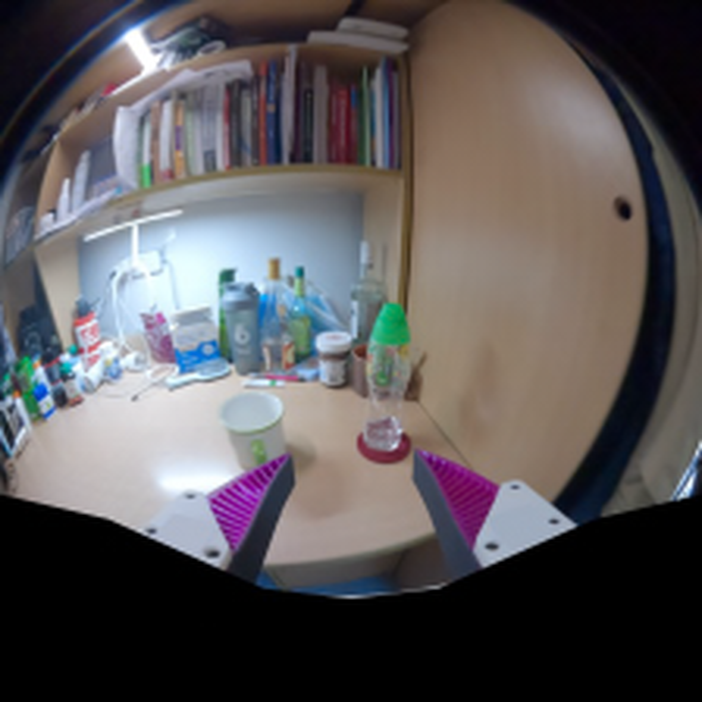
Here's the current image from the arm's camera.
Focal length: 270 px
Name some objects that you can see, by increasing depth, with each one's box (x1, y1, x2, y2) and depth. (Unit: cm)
- clear bottle with green cap: [364, 304, 411, 451], 35.3 cm
- white mug: [219, 392, 285, 470], 41.6 cm
- red round coaster: [357, 432, 411, 464], 42.5 cm
- gray shaker bottle: [223, 282, 260, 376], 55.6 cm
- clear glass bottle: [351, 241, 385, 345], 61.5 cm
- green glass bottle: [288, 266, 310, 364], 65.8 cm

